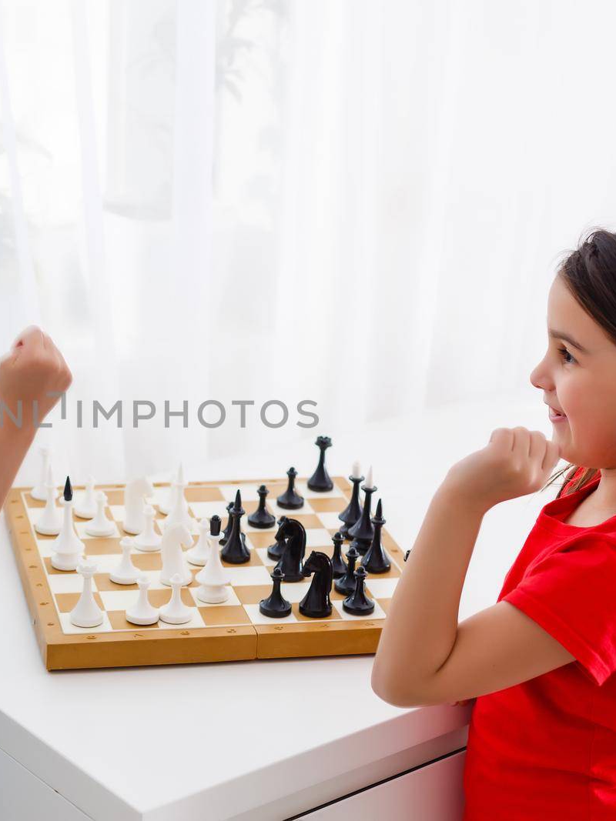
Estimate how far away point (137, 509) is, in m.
1.345
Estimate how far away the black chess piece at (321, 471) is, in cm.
147.0
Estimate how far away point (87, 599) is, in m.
1.113
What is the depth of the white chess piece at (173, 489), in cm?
137.8
